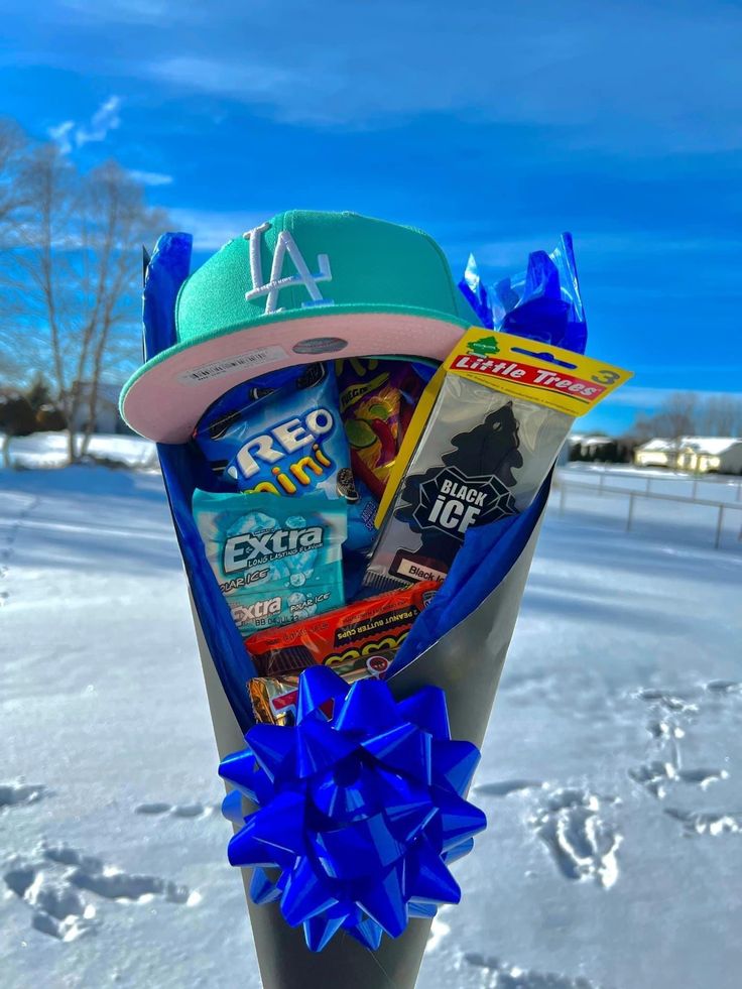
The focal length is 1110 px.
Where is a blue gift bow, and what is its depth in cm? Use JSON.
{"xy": [354, 808], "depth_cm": 60.6}
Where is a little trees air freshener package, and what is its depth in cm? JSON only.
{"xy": [479, 449], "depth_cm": 68.5}
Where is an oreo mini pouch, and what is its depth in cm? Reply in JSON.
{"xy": [285, 442], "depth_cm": 68.9}
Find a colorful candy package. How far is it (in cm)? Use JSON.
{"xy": [342, 633], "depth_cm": 68.1}
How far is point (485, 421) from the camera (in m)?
0.68
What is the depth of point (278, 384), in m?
0.70
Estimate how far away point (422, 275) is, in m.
0.71
